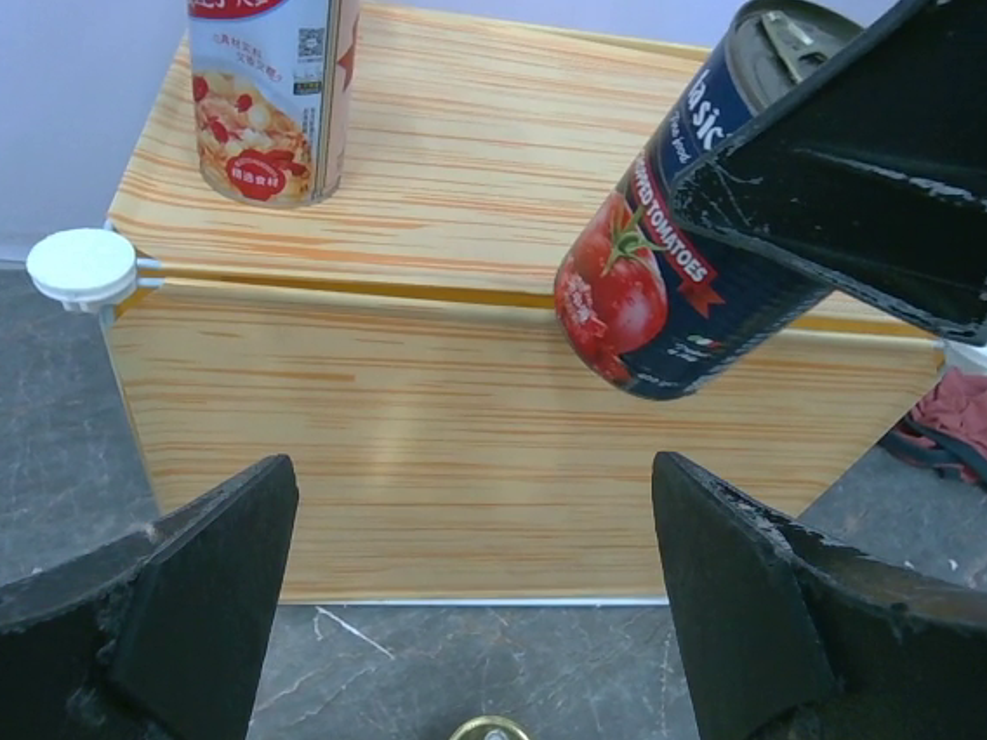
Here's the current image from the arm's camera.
- The tall can at column 271, row 30: still ahead of the fingertips after they advance 10 centimeters in the direction they face?
- yes
- What lateral offset do the fingertips have to make up to be aligned with the tall can at column 271, row 30? Measure in cm. Answer in a sentence.
- The lateral offset of the tall can at column 271, row 30 from the gripper fingertips is 7.3 centimeters left.
